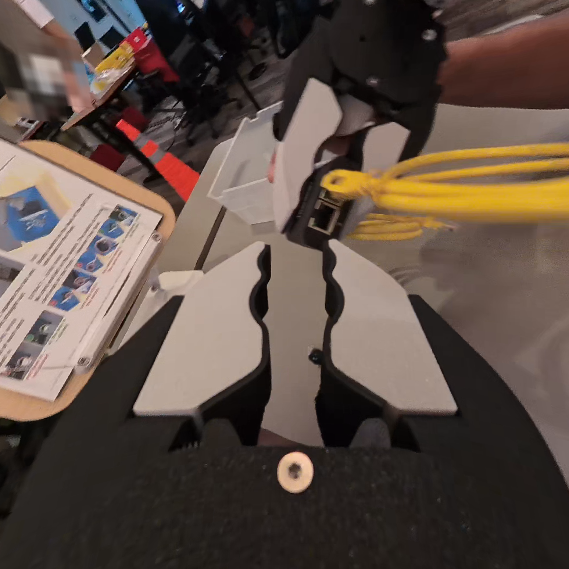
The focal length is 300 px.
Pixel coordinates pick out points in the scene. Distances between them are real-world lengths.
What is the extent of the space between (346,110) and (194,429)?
199 mm

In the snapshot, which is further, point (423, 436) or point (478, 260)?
point (478, 260)

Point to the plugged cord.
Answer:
(482, 192)

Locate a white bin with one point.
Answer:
[245, 173]

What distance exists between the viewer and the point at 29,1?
4057mm

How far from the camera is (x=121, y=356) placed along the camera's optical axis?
7.7cm

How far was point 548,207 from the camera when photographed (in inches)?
3.03

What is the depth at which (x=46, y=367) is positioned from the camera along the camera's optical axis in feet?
1.27

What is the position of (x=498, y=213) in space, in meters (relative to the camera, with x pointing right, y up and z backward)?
(0.066, 0.022, -0.086)

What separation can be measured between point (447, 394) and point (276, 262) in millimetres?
427

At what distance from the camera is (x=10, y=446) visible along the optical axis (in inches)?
80.91

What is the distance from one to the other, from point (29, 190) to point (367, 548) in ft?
1.81

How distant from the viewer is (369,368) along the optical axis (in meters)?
0.07

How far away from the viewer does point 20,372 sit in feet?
1.24

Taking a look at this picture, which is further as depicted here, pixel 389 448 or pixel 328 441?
pixel 328 441

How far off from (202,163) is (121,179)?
7.870 feet

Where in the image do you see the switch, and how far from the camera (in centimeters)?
(302,232), 16.6 centimeters

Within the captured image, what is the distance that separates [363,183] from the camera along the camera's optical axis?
128 mm

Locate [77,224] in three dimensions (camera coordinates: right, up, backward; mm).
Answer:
(-294, 89, -437)

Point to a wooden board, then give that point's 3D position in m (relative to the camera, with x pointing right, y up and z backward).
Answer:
(45, 408), at (-0.285, -0.146, -0.383)
